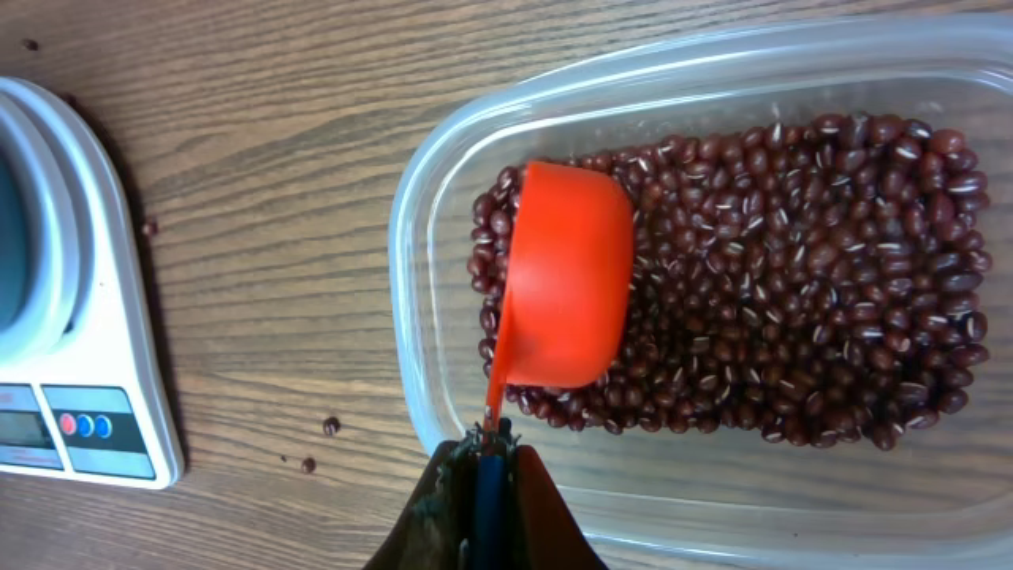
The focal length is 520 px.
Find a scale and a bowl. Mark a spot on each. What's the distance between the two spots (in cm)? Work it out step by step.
Scale: pixel (86, 418), depth ≈ 27.3 cm
Bowl: pixel (725, 497), depth ≈ 19.2 cm
Difference in the image plane ≈ 30.8 cm
Depth difference = 27.3 − 19.2 = 8.1 cm
Total distance = √(difference in the image plane² + depth difference²) = √(30.8² + 8.1²) = 31.8 cm
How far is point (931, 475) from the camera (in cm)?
17.0
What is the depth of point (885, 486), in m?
0.17
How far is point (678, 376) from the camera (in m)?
0.16
